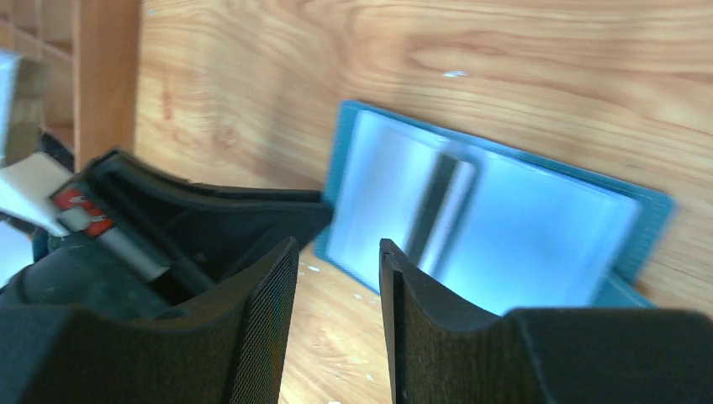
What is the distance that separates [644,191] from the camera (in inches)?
5.52

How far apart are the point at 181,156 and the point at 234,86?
0.097 metres

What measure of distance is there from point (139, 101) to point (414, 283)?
14.39 inches

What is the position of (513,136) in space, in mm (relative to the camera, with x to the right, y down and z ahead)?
(74, -29, 166)

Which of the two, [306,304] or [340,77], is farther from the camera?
[306,304]

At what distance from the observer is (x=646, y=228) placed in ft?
0.463

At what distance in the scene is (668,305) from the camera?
0.142m

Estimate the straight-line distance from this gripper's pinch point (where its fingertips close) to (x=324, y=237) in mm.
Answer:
83

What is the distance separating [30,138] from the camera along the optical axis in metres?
0.155

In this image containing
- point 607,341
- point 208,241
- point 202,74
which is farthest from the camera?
point 202,74

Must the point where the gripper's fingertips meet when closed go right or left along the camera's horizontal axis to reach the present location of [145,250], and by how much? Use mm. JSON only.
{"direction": "left", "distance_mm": 84}

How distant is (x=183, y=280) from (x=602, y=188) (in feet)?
0.620

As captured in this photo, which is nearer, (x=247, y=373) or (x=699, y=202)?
(x=247, y=373)

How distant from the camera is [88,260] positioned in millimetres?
149

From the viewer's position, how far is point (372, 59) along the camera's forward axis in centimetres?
20.2

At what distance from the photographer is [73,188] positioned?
13.9cm

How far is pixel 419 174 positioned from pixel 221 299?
0.122 meters

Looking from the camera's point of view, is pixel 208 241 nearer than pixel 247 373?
No

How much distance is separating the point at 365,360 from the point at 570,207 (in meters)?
0.158

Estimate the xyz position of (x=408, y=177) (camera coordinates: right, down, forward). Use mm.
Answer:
(28, -12, 186)

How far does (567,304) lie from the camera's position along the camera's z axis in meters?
0.152

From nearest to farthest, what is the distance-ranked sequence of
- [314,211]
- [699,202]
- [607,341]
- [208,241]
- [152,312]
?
1. [607,341]
2. [699,202]
3. [152,312]
4. [208,241]
5. [314,211]

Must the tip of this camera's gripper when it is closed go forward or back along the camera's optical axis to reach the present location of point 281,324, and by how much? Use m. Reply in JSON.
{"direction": "back", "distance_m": 0.039}

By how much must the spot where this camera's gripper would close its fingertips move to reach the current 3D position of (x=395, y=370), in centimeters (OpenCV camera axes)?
(1.7, 2.4, -5.8)

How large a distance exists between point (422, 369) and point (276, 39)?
0.236m

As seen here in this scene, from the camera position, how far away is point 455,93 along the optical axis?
0.178 metres

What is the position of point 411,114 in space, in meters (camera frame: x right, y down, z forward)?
(0.031, -0.045, 0.193)
